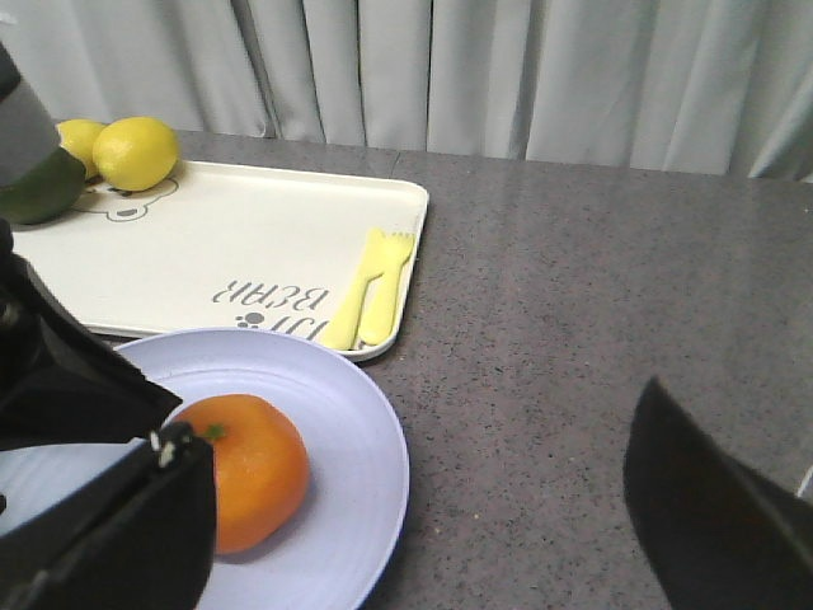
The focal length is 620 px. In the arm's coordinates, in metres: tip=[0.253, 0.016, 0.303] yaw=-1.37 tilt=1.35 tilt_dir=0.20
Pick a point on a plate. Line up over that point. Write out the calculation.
Plate: pixel (362, 433)
Where the gripper would land: below the image
Error right in the image ~ -0.028 m
Error up in the image ~ 0.169 m
Image right, in the arm's axes = (cos(yaw), sin(yaw)) = (cos(-1.37), sin(-1.37)) = (0.199, -0.980)
Image up, in the arm's axes = (-sin(yaw), cos(yaw)) = (0.980, 0.199)
Move = error right * image right + error up * image up = -0.028 * (0.199, -0.980) + 0.169 * (0.980, 0.199) = (0.160, 0.061) m
Target = tip + move = (0.253, 0.016) + (0.160, 0.061) = (0.413, 0.077) m
Length of the move = sqrt(0.160**2 + 0.061**2) = 0.171 m
Lined up before moving (within 0.02 m)? 0.171 >= 0.02, so no
